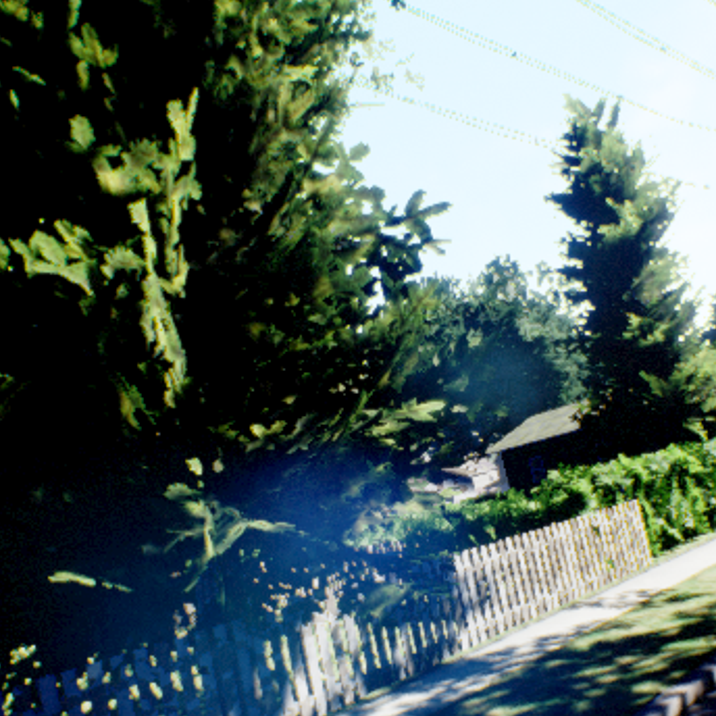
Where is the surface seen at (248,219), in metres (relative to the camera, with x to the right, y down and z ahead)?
(-1.16, -1.47, 7.84)

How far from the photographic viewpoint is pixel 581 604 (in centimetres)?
919

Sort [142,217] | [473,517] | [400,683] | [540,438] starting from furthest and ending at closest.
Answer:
[540,438], [473,517], [400,683], [142,217]

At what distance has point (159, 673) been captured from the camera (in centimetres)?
596

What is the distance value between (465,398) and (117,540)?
141 inches

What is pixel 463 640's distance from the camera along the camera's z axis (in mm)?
8217

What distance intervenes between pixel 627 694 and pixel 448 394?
11.0 ft

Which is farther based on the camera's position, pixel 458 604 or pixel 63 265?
pixel 458 604

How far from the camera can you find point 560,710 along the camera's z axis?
5.07m

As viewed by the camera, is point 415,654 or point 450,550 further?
point 450,550

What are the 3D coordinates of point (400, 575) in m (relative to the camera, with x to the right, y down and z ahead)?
(0.55, 2.72, 7.97)

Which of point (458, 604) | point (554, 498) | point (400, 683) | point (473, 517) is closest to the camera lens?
point (400, 683)

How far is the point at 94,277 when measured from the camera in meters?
4.67

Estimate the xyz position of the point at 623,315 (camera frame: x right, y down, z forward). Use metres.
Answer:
(13.15, -1.98, 32.13)

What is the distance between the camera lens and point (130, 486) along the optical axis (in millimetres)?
5202

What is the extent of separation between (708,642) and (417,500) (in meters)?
3.69

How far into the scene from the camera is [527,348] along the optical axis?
57245 mm

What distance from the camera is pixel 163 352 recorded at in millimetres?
5983

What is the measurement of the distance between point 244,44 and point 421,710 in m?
6.85

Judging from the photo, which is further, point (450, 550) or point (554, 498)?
point (450, 550)

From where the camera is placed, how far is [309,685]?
6838 mm

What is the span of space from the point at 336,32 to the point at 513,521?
26.1ft

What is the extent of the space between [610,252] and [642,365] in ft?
18.3
